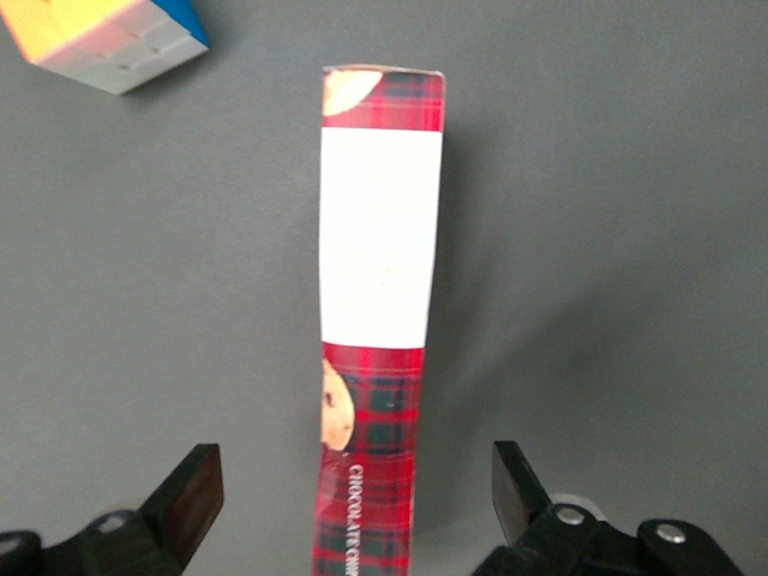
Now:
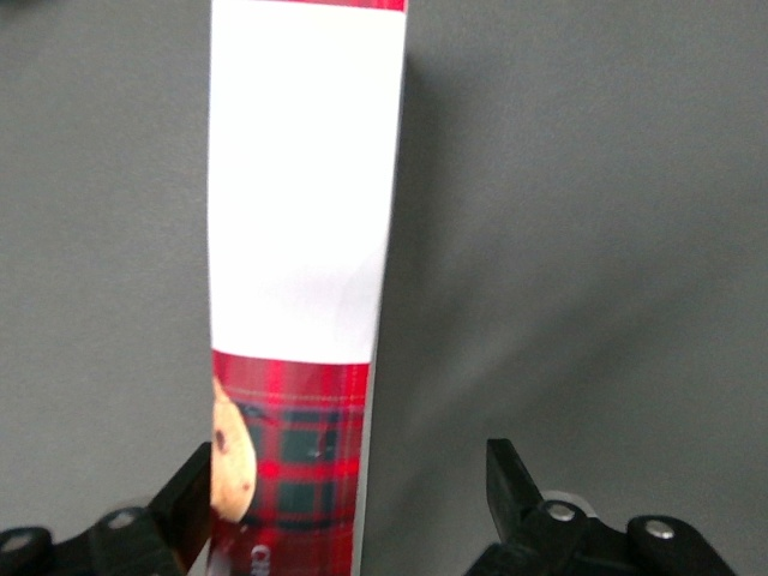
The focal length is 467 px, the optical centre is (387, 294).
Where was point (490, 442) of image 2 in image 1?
on the gripper
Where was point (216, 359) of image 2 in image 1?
[325, 347]
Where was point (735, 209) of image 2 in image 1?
[687, 227]
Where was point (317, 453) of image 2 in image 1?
[391, 405]
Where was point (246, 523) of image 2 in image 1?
[347, 451]
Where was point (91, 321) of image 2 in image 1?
[202, 324]
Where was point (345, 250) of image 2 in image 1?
[406, 278]
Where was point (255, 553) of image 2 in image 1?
[352, 470]
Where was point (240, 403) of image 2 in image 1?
[343, 375]
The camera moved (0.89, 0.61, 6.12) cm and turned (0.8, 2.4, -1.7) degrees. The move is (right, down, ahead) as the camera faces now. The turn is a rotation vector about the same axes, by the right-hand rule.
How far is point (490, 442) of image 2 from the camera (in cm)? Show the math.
Match in image 1: it moves with the camera, so can't triangulate
Depth ≈ 14.2 cm
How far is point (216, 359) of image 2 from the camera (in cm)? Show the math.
Match in image 1: (325, 347)
Lens distortion: small
Without the rotation = (325, 347) rotated by (-0.8, -2.4, 1.7) degrees = (303, 352)
Disparity in x = 303 - 216 = 87 px
Pixels from centre = 303 - 387 = -84 px
Depth = (focal length · move right - pixels from centre · move ahead) / disparity = (467 · 0.89 - (-84) · 6.12) / 87 = (415.63 - (-514.08)) / 87 = 929.71 / 87 = 10.7 cm
